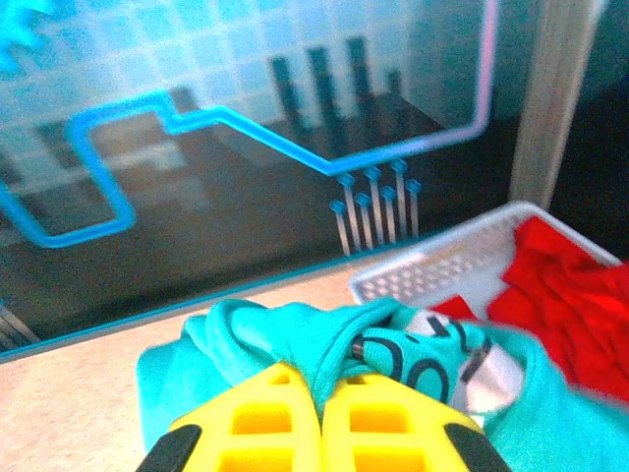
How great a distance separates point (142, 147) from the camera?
0.438m

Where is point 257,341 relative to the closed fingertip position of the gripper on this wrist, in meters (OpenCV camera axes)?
(-0.017, -0.007, 0.011)

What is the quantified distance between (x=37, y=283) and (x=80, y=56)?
12.77 inches

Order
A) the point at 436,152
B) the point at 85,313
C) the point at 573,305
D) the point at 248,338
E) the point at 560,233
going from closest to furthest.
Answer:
the point at 248,338 < the point at 573,305 < the point at 560,233 < the point at 436,152 < the point at 85,313

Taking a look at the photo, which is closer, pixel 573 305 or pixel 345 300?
pixel 573 305

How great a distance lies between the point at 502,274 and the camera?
1.602 ft

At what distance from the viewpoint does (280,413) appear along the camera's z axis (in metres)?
0.071

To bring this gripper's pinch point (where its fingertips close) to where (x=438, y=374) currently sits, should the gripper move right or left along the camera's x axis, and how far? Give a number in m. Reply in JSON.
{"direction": "right", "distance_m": 0.030}

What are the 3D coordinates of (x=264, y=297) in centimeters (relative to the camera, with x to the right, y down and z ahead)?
(-7.4, 8.3, 55.5)

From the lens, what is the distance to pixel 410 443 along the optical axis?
2.29 inches

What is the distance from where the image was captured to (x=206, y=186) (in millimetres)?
483

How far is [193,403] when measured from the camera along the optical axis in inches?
4.54

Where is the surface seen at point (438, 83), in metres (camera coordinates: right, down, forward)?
(0.144, -0.184, 0.449)

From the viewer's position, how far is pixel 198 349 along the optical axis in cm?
12.2

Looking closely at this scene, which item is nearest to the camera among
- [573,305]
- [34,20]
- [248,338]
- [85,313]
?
[248,338]

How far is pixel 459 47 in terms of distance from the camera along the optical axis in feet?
1.401

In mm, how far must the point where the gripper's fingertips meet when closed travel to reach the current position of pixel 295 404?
23

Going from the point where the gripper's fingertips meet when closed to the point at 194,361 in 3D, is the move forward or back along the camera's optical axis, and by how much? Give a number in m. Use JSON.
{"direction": "forward", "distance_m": 0.029}

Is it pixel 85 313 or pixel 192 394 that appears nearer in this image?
pixel 192 394

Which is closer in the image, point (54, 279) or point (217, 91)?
point (217, 91)

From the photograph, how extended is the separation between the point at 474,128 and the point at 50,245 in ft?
1.867

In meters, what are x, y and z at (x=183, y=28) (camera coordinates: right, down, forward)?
(-0.130, -0.207, 0.373)

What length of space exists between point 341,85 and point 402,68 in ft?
0.234

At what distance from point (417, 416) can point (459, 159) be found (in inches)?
20.05

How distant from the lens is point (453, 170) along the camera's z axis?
20.91 inches

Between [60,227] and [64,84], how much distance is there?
185 mm

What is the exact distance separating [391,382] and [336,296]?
1.491ft
